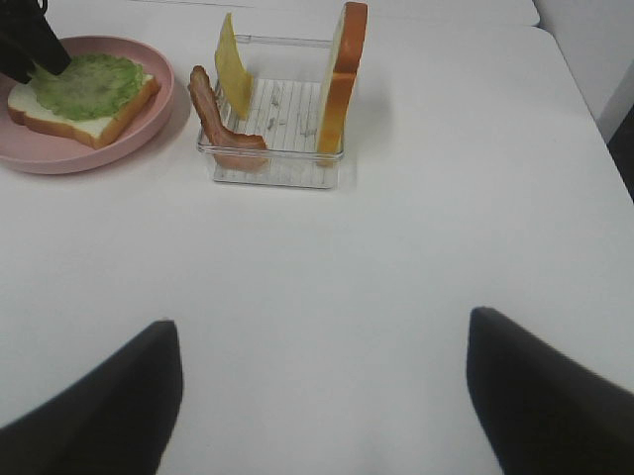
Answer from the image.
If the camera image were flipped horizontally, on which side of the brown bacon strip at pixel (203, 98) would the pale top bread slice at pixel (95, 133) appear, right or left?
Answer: right
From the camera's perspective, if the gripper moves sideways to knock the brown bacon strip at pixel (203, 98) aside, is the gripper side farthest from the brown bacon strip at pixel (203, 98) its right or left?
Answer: right
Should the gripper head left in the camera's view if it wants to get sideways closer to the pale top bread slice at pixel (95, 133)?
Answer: yes
